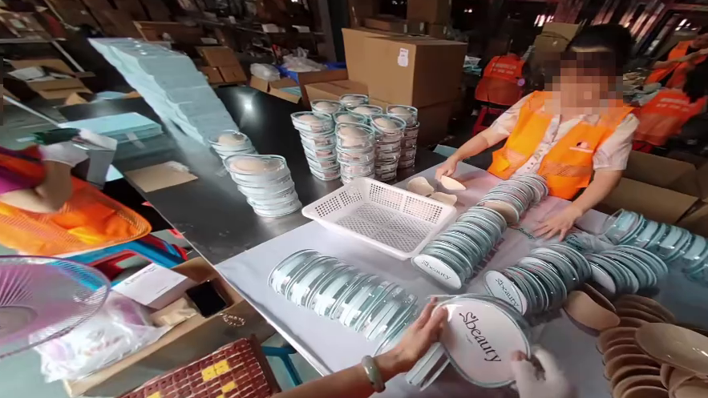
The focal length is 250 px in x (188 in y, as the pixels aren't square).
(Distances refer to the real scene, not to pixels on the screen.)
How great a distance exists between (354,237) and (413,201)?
0.872 ft

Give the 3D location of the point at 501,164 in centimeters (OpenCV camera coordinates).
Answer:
(64.7, -20.8, 104.0)

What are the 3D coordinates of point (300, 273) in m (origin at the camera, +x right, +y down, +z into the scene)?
(-0.125, 0.239, 0.641)

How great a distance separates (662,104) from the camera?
1.842 meters

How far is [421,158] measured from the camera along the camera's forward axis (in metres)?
2.769

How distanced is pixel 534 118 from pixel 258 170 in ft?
3.207

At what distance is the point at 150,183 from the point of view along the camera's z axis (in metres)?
1.324

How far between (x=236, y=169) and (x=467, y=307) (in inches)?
32.85

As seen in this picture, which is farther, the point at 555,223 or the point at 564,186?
the point at 564,186

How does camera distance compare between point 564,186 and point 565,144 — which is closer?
point 565,144

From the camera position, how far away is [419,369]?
15.97 inches

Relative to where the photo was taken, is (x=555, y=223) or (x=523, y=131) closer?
(x=555, y=223)

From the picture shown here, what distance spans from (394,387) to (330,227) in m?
0.591

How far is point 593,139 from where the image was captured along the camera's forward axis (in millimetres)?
724

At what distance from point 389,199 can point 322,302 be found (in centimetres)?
54.1

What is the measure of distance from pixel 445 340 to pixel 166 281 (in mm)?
1068

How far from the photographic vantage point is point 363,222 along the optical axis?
3.157 feet

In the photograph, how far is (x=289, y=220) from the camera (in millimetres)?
1105

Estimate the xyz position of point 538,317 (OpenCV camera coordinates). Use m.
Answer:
(0.473, 0.409, 0.534)

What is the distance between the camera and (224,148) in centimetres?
128.3

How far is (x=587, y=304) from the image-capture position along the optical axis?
0.474 meters
